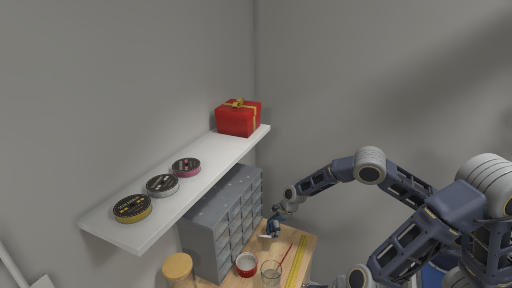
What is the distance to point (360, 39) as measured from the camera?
1.048m

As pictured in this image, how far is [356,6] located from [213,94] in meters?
0.645

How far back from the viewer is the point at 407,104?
107.4 centimetres

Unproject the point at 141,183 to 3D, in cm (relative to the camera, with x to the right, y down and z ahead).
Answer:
(-32.2, 11.1, 73.9)

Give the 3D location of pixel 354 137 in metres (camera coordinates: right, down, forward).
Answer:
(0.461, -0.030, 1.228)

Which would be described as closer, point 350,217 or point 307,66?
point 307,66

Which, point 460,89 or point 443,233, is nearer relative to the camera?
point 443,233

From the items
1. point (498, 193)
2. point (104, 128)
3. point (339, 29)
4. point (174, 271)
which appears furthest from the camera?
point (339, 29)

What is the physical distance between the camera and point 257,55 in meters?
1.265

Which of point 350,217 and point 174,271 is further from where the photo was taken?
point 350,217

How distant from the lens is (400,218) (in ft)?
4.268

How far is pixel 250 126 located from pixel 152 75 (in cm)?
39.0

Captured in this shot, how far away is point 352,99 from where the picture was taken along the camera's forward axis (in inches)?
45.65

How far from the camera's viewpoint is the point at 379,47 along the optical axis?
103.2 cm

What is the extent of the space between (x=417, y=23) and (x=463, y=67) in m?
0.229

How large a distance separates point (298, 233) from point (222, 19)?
978 mm

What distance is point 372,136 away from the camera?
46.86 inches

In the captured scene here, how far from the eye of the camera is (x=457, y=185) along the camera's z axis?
0.505 m

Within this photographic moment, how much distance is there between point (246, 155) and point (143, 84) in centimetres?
78.0

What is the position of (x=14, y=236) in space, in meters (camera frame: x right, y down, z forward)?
(-0.466, 0.179, 0.507)

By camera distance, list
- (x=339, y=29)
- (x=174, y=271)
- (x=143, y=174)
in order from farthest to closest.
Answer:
(x=339, y=29), (x=174, y=271), (x=143, y=174)

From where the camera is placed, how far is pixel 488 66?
914 millimetres

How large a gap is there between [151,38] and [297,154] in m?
0.922
